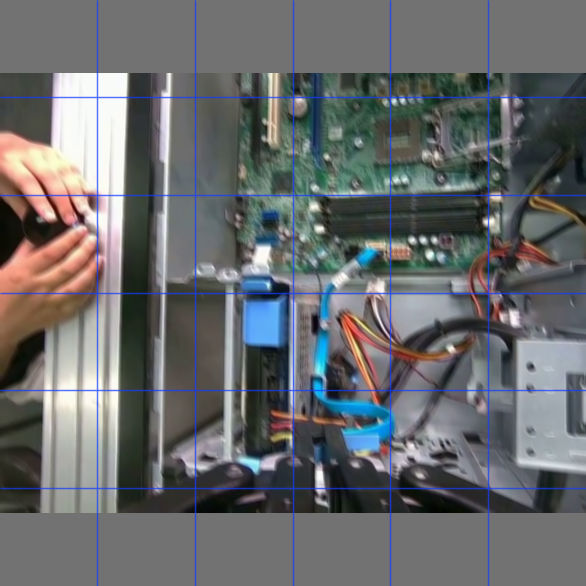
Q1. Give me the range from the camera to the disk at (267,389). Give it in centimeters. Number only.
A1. 21.5

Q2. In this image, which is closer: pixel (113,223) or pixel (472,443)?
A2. pixel (472,443)

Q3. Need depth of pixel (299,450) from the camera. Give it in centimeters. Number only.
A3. 12.7

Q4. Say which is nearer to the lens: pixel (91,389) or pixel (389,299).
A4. pixel (389,299)

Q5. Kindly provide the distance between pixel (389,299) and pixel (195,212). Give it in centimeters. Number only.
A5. 19.0

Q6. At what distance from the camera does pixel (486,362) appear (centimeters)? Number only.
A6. 26.7

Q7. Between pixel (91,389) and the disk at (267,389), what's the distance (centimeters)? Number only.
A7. 32.3

